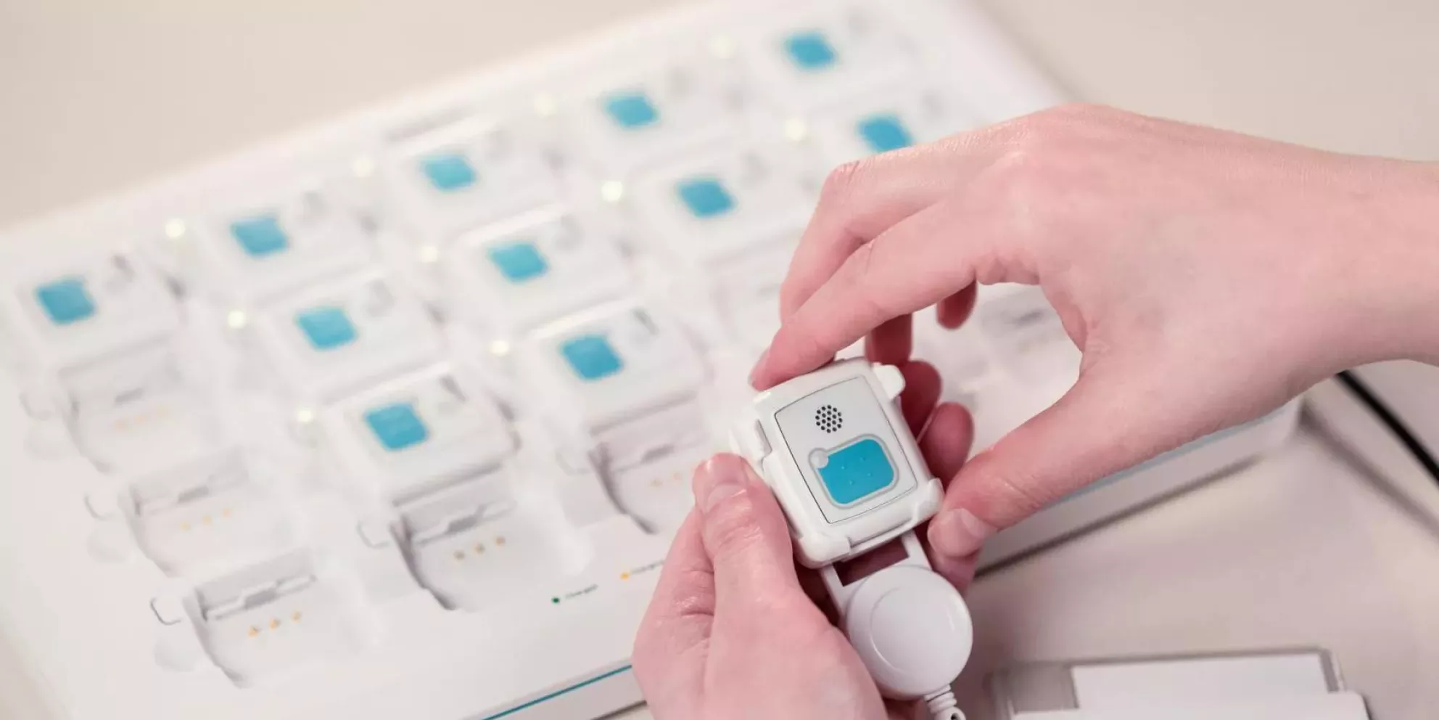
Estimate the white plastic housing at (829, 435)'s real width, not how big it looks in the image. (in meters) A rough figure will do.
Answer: around 0.03 m
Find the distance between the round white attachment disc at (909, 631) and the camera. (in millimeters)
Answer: around 425 mm
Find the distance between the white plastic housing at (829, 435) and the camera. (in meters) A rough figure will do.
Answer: around 0.43 m
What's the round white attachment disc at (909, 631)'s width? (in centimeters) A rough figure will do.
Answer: around 3 cm
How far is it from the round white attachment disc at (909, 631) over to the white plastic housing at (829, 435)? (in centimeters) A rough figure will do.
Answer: around 5 cm
